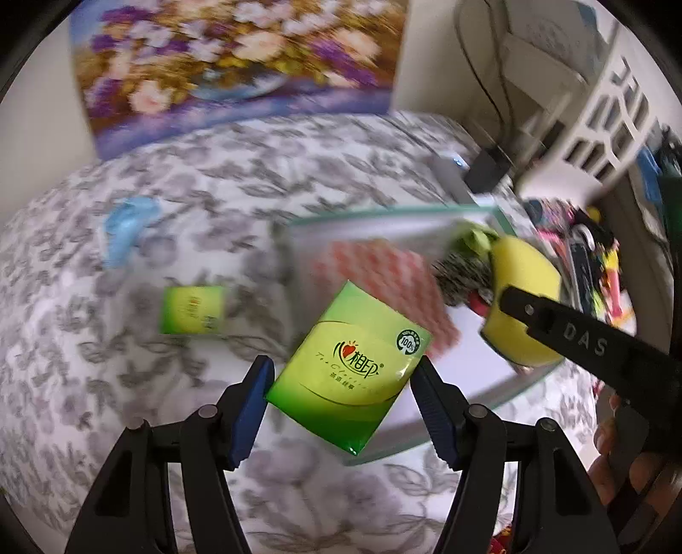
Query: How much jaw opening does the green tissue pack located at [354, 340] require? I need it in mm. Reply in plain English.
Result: A grasp on the green tissue pack located at [354, 340] requires a jaw opening of about 45 mm.
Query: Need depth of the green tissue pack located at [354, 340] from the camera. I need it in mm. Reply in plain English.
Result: The camera's distance to the green tissue pack located at [354, 340] comes out to 103 mm.
